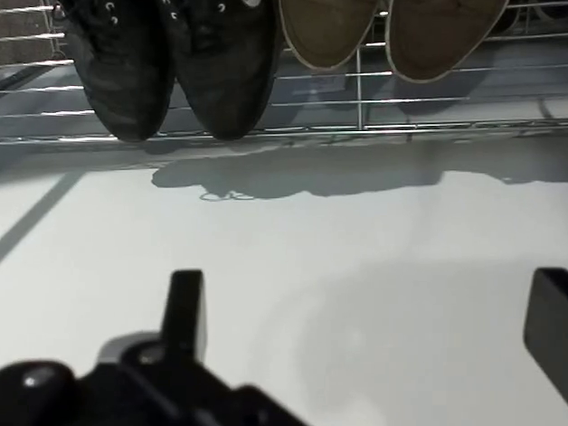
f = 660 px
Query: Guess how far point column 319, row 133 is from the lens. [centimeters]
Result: 83.2 cm
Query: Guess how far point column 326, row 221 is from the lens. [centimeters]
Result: 64.3 cm
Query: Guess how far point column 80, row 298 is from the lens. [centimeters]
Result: 54.4 cm
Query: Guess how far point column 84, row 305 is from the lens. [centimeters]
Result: 53.5 cm
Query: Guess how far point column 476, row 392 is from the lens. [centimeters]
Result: 41.9 cm
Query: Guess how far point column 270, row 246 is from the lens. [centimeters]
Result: 60.6 cm
